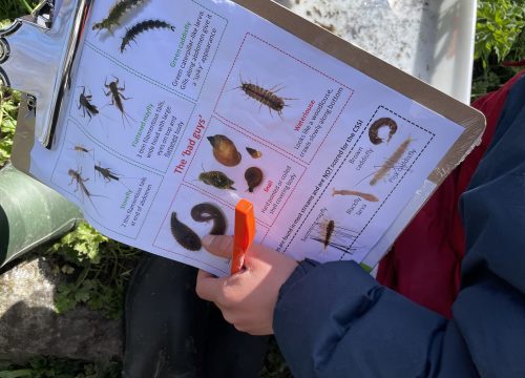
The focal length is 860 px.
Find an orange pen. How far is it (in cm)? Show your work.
Position in the image: (243, 233)
Edges: (236, 272), (247, 200)
Apparent span = sqrt((247 - 236)^2 + (272 - 200)^2) = 73 px
Actual span ≈ 5.0 cm
Distance from the camera = focal length * actual span / apparent span = 860 * 5.0 / 73 = 58.9 cm
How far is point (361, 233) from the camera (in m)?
0.616
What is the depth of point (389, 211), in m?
0.602
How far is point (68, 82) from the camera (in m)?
0.574
